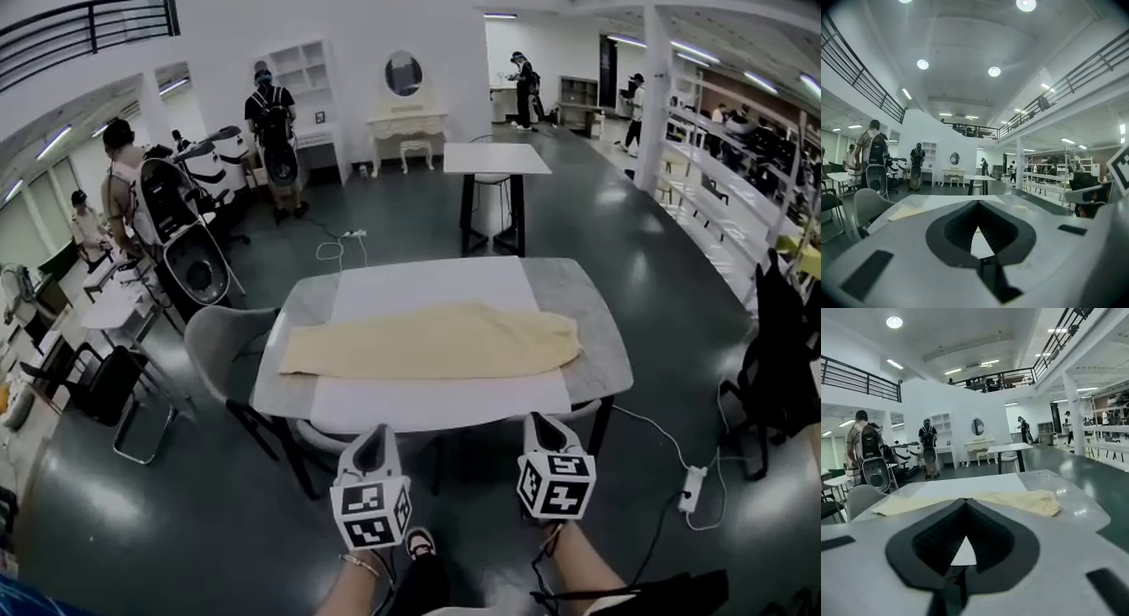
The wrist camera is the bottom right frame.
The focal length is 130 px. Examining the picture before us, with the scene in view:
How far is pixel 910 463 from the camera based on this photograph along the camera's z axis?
3.96 meters

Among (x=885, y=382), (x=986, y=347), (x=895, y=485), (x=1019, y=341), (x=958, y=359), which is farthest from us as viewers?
(x=958, y=359)

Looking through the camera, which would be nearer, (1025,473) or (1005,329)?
(1025,473)

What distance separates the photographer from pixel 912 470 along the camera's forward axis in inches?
146.93

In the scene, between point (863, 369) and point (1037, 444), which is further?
point (1037, 444)

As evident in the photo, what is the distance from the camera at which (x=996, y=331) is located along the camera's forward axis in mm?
4195

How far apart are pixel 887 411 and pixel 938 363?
16.992 feet

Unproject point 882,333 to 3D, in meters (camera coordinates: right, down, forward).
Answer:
(-3.680, -4.858, 2.615)

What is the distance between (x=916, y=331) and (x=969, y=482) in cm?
676.9

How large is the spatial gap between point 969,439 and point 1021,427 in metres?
2.76

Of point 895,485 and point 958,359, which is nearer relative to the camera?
point 895,485

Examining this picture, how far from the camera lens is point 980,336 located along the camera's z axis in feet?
14.63

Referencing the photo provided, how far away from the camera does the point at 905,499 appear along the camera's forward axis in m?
0.73

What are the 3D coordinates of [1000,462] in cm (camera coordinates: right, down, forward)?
(42.0, 0.5, 213.2)

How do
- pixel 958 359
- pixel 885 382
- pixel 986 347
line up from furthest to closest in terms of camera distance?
1. pixel 958 359
2. pixel 986 347
3. pixel 885 382

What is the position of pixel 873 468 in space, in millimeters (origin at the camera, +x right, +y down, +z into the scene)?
(-1316, 143, 1405)

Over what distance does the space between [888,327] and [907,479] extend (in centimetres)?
597.2

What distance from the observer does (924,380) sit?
12.936 feet

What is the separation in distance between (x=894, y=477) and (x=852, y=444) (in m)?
1.03

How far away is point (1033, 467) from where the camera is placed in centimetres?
314.5

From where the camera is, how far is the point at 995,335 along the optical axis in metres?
4.46

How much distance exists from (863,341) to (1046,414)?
8.67 metres

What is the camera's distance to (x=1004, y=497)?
25.15 inches
